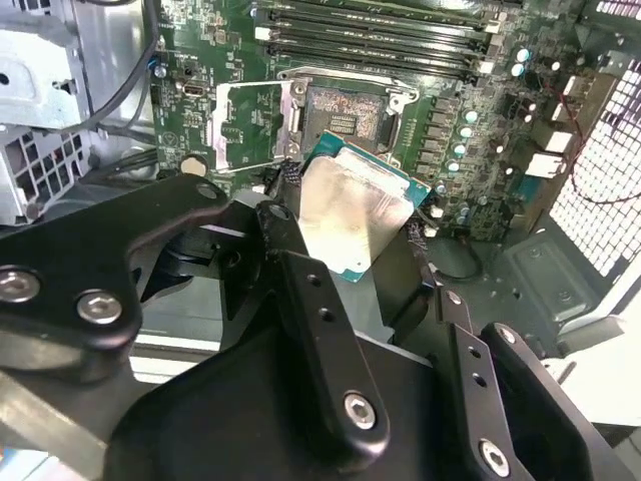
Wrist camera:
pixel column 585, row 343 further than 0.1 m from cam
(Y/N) Y.
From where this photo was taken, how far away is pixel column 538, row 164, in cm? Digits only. 28.6
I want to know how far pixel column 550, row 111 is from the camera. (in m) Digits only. 0.281
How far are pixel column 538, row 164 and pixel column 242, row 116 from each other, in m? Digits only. 0.220
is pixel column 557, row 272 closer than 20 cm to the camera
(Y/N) N.
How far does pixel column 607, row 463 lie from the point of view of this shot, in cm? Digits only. 7.9
